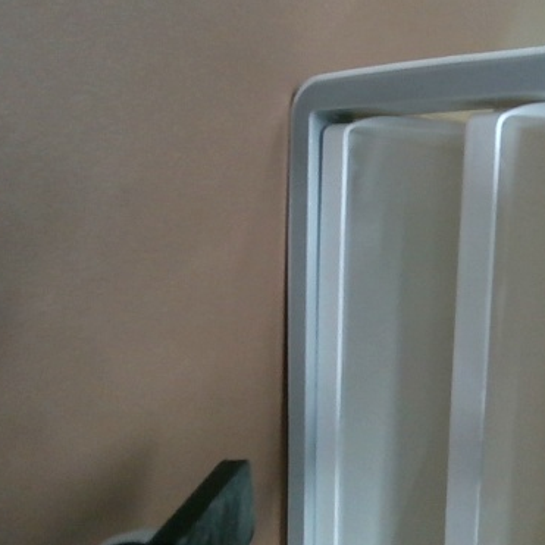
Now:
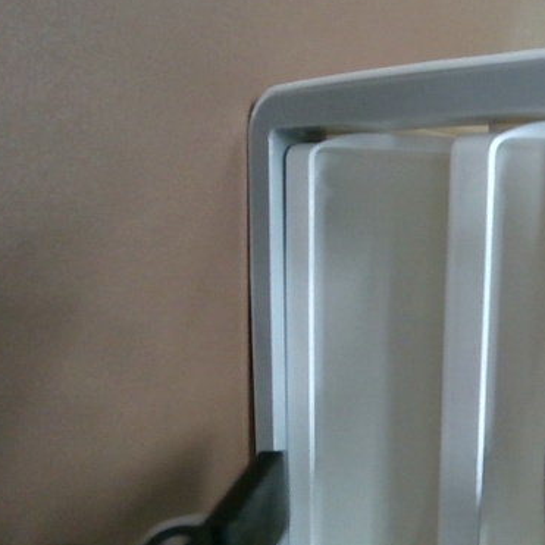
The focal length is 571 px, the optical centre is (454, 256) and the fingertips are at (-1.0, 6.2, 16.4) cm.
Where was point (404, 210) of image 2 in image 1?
[421, 179]
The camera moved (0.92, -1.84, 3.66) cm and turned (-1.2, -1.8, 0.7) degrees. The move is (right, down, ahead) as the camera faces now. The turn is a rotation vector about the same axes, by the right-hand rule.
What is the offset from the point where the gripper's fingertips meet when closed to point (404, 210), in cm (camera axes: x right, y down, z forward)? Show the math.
In image 1: (421, 179)
Lens distortion: small
Without the rotation = (421, 179) rotated by (1.2, 1.8, -0.7) degrees = (438, 167)
Parallax in y = 167 - 210 = -43 px
Pixels from centre = 167 - 256 = -89 px
Depth = (focal length * move down - pixels from centre * move ahead) / parallax = (571 * (-1.84) - (-89) * 3.66) / (-43) = (-1050.64 - (-325.74)) / (-43) = -724.9 / (-43) = 16.9 cm
Right of the camera = (x - centre x) * depth / focal length = (404 - 454) * 16.9 / 571 = -1.5 cm
Down from the camera = (y - centre y) * depth / focal length = (210 - 256) * 16.9 / 571 = -1.4 cm
Offset = (right, down, depth) - fingertips = (-1.5, -1.4, 16.9) - (-1.0, 6.2, 16.4) = (-0.5, -7.6, 0.5) cm
Would the fingertips close on that exact spot? no
